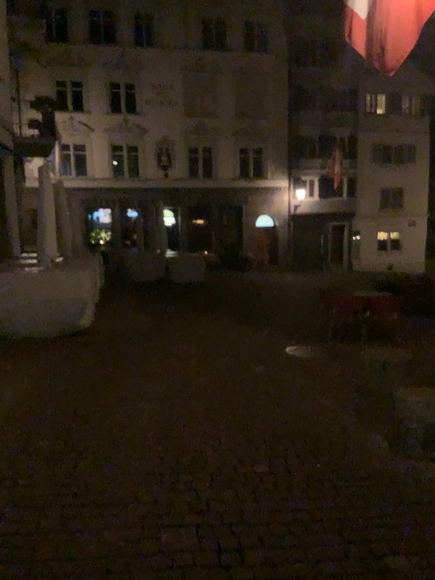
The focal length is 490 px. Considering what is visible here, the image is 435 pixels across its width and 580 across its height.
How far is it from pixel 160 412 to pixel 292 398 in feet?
4.14

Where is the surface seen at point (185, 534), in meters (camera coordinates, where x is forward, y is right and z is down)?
(2.41, -0.15, 1.24)

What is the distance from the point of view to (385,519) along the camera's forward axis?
8.54ft

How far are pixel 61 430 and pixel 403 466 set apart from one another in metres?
2.41

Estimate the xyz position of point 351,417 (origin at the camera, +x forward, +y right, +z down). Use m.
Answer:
(4.10, 1.13, 1.12)

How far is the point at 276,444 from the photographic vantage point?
3.52 meters

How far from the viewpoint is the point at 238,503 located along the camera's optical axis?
271 centimetres

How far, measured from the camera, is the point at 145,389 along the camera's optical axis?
15.1ft

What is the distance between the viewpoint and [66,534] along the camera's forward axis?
7.86ft

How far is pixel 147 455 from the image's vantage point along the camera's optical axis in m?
3.25

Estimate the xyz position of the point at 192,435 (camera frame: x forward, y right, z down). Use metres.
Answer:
(3.62, -0.18, 1.13)

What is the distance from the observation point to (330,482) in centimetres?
298

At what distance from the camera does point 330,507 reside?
2705 millimetres

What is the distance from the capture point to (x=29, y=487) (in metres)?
2.81
